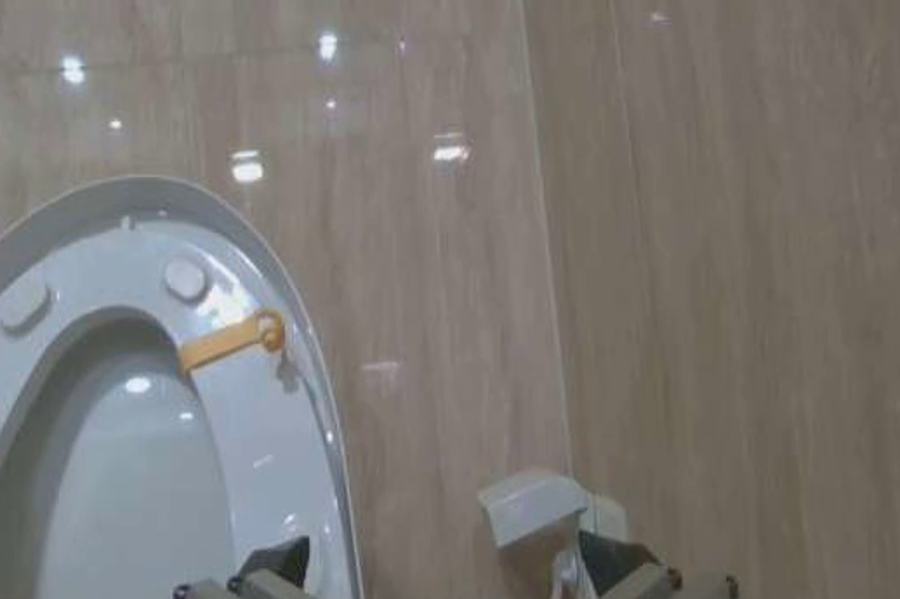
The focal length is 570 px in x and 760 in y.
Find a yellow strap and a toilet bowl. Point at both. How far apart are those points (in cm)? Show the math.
Yellow strap: pixel (264, 327), depth ~ 45.1 cm
Toilet bowl: pixel (82, 450), depth ~ 47.1 cm
Gap in the image plane ~ 17.7 cm
Depth gap = 47.1 - 45.1 = 2.0 cm
Total distance = sqrt(gap in the image plane**2 + depth gap**2) = sqrt(17.7**2 + 2.0**2) = 17.8 cm
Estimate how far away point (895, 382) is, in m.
0.306
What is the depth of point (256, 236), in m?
0.489
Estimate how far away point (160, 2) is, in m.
0.762
